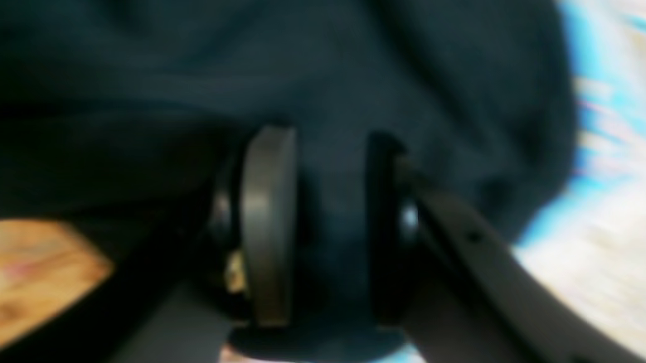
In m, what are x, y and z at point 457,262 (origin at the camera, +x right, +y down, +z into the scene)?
(0.022, 0.013, 0.074)

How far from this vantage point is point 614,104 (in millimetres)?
189

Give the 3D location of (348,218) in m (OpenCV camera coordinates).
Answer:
(0.009, 0.013, 0.160)

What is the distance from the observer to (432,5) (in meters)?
0.172

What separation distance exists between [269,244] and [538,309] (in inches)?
1.97

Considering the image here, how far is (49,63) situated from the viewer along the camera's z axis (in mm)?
142

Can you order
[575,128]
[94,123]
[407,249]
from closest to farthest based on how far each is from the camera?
[407,249], [94,123], [575,128]

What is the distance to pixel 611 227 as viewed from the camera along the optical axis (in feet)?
0.631

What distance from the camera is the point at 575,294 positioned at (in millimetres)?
192

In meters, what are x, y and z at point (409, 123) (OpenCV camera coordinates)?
(0.033, -0.022, 0.175)

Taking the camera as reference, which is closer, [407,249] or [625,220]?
[407,249]

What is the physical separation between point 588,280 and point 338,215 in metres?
0.116

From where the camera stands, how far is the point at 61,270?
16.4 centimetres

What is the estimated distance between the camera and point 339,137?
6.26 inches

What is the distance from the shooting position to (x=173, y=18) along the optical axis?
0.526 ft

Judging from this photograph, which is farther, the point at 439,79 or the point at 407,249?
the point at 439,79

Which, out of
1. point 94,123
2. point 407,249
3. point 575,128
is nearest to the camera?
point 407,249

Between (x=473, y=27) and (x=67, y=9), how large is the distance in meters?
0.145

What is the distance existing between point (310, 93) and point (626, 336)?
0.565 ft

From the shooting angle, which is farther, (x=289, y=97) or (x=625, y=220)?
(x=625, y=220)

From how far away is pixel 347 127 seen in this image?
160 mm

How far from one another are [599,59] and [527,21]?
0.116 ft

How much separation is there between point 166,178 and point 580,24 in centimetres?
17.1
